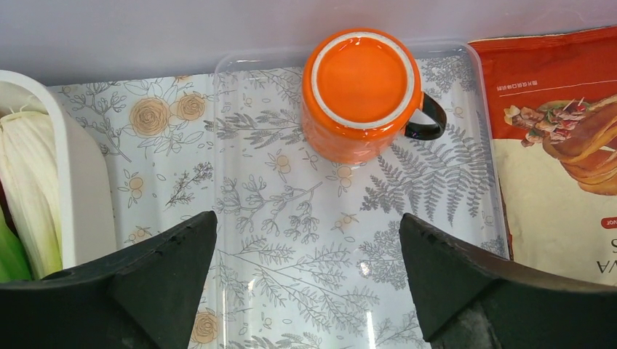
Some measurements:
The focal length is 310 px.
### Is my end effector aligned on the orange mug inside 0.7 in? (Y/N)
N.

### Along the gripper's pointing direction, how far is the fingertip plane from the orange mug? (in inches) Number only.
3.9

